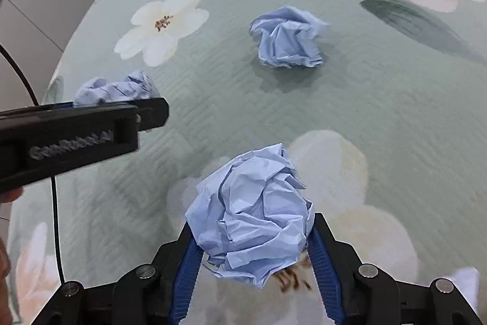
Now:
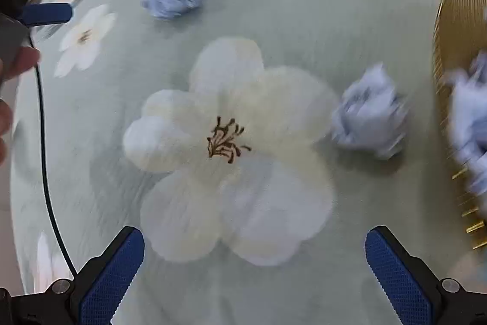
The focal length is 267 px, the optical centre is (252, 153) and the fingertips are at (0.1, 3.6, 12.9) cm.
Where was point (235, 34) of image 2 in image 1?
[346, 133]
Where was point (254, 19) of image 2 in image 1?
[372, 121]
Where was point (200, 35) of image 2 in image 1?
[305, 111]
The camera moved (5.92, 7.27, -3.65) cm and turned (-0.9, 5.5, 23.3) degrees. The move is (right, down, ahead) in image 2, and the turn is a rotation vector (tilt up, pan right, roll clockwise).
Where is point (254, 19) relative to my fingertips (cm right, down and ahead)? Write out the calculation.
Same point in image 1: (372, 121)
Lens distortion: too large to triangulate
Depth ≈ 23.8 cm
Right of the camera ≈ 0.2 cm
Down from the camera ≈ -13.2 cm
From the fingertips = (right, down, depth) - fingertips = (0.2, -13.2, 23.8) - (0.1, 3.6, 12.9) = (0.1, -16.8, 10.9) cm
Between the fingers? no
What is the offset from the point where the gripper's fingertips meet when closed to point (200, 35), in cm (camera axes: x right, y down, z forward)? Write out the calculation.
Same point in image 1: (305, 111)
Lens distortion: too large to triangulate
Depth ≈ 25.1 cm
Right of the camera ≈ -5.3 cm
Down from the camera ≈ -12.0 cm
From the fingertips = (right, down, depth) - fingertips = (-5.3, -12.0, 25.1) - (0.1, 3.6, 12.9) = (-5.4, -15.6, 12.2) cm
Between the fingers? no
